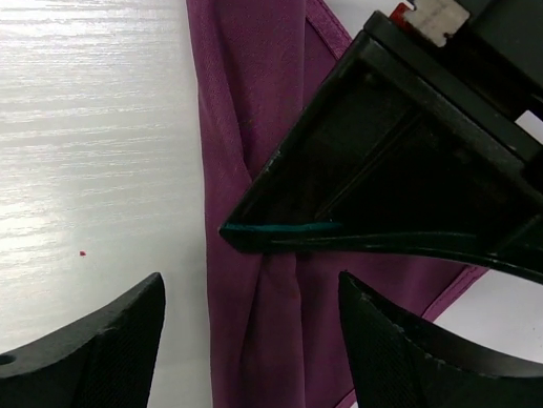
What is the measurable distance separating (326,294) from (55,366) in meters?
0.13

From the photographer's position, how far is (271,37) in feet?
0.50

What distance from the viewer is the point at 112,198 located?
150 mm

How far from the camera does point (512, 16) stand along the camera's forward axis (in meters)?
0.08

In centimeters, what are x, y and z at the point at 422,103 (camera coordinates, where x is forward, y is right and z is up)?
(9.4, 3.4, 2.2)

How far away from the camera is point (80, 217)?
0.482 feet

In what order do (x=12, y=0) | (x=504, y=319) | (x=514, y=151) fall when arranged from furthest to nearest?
(x=504, y=319), (x=12, y=0), (x=514, y=151)

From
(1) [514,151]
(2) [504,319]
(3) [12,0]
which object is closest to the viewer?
(1) [514,151]

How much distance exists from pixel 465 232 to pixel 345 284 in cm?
4.0

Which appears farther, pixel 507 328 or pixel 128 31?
pixel 507 328

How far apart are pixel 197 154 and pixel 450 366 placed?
116mm

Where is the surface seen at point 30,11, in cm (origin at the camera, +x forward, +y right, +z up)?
(13.3, -7.9, 6.3)

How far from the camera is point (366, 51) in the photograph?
0.311ft

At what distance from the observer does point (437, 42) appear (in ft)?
0.25

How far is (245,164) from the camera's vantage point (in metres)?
0.16

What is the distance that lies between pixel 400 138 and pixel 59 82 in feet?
0.37

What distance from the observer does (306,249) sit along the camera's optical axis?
135 millimetres

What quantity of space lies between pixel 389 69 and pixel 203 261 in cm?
10.3

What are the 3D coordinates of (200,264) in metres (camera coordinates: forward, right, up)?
(0.164, -0.029, -0.024)

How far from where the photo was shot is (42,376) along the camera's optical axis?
0.06 m

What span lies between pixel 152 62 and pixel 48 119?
0.04 metres

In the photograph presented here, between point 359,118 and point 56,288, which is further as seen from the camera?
point 56,288
